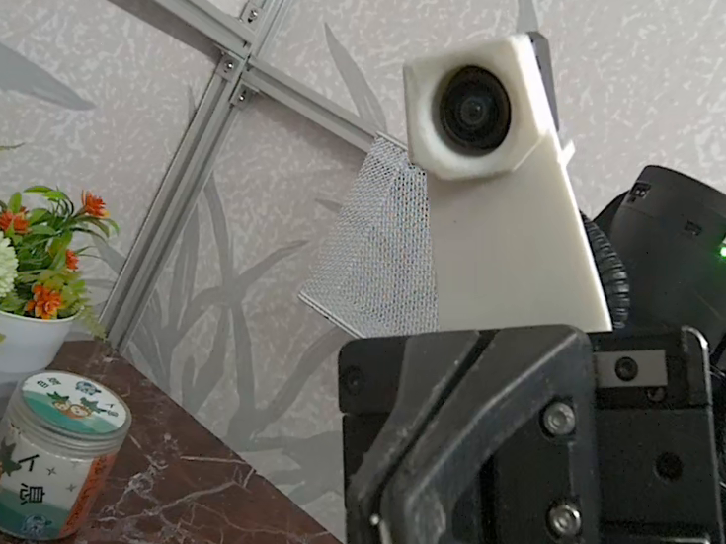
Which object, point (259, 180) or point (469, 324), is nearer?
point (469, 324)

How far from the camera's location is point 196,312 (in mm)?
874

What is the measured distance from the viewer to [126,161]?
80.7 cm

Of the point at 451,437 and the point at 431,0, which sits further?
the point at 431,0

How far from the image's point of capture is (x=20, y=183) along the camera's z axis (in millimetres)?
704

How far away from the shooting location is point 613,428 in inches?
6.64

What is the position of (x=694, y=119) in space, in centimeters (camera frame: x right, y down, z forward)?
(34.0, -14.5, 65.8)

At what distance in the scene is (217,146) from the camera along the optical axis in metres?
0.872

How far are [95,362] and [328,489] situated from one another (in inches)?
11.84

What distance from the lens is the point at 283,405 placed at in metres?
0.819

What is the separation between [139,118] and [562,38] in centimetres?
48.6

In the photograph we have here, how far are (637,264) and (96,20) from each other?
2.040ft

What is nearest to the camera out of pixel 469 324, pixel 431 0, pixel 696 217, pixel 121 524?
pixel 469 324

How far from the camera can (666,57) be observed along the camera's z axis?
673 millimetres

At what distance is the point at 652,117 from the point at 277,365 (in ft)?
1.652

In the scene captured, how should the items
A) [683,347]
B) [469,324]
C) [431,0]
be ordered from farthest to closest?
[431,0] → [469,324] → [683,347]

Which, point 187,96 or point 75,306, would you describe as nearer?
point 75,306

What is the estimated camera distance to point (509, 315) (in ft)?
0.613

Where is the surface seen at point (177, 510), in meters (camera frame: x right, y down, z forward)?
(-0.167, 0.204, 0.618)

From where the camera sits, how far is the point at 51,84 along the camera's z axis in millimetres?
682

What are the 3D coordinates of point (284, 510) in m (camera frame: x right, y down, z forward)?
(-0.080, 0.237, 0.708)

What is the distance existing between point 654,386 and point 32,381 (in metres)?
0.477

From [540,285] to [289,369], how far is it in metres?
0.660
